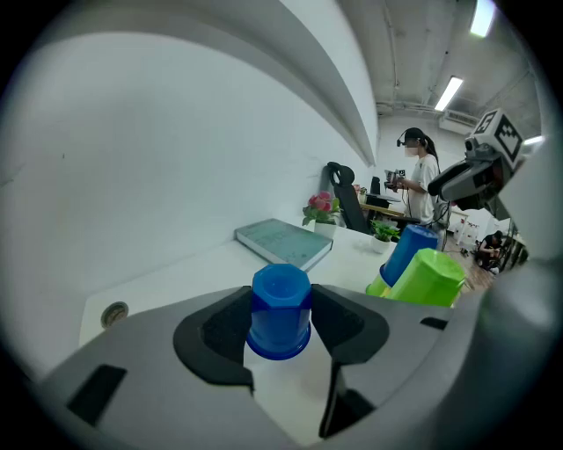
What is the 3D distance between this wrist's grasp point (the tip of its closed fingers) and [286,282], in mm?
16

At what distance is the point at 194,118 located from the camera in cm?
22.8

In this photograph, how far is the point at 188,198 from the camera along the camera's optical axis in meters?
0.277

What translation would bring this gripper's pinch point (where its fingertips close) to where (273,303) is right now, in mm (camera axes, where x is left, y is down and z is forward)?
(13, 0, -30)

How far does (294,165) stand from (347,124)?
970 millimetres

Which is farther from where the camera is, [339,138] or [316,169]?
[339,138]

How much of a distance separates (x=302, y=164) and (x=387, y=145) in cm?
438.6

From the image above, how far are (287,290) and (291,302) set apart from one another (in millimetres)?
12

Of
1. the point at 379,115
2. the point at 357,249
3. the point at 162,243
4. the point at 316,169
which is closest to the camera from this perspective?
the point at 162,243

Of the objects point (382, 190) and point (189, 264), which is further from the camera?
point (382, 190)

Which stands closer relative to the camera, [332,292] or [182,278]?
[332,292]

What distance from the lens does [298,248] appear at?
0.316m

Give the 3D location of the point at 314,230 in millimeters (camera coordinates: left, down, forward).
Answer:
(-103, 25, 404)

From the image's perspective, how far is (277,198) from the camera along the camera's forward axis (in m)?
0.528

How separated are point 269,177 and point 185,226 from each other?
12.43 inches

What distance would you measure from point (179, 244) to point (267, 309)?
0.315 m

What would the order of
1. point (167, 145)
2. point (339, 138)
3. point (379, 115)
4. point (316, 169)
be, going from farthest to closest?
point (379, 115)
point (339, 138)
point (316, 169)
point (167, 145)

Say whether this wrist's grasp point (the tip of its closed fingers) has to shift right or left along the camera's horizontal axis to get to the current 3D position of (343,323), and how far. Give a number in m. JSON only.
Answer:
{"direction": "right", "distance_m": 0.026}

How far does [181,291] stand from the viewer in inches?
8.06

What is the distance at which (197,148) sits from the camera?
0.259 meters

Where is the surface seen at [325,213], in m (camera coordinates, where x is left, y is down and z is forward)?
(-0.129, -0.028, 0.371)

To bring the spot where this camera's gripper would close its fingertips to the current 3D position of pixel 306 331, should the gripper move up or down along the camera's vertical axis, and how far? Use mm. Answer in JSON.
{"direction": "down", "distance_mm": 45}

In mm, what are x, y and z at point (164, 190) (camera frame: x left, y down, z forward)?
(253, -70, 228)

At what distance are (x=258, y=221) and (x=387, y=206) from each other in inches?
53.42

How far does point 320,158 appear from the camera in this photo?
74.2 cm

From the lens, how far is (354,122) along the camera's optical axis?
0.926 meters

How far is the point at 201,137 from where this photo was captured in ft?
0.845
